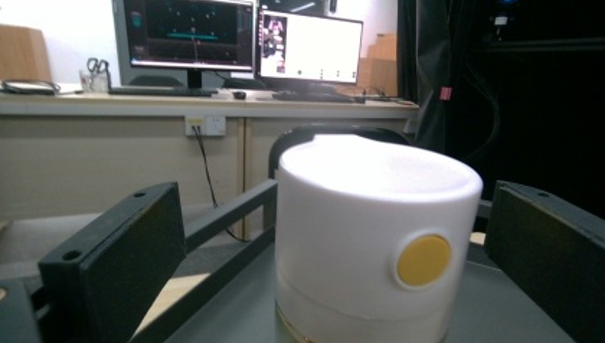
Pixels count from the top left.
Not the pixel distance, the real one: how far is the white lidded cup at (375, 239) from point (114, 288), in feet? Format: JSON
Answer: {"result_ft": 0.2}
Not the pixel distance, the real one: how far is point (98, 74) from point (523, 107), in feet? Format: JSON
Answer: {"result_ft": 5.9}
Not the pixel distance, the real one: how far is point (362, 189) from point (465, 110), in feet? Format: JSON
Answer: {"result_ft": 5.0}
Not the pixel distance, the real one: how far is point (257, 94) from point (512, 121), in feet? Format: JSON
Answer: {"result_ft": 3.9}
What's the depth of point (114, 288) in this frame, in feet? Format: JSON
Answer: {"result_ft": 0.2}
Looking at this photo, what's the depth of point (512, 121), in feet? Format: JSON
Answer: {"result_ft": 4.2}
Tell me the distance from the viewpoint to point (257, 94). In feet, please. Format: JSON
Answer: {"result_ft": 5.5}
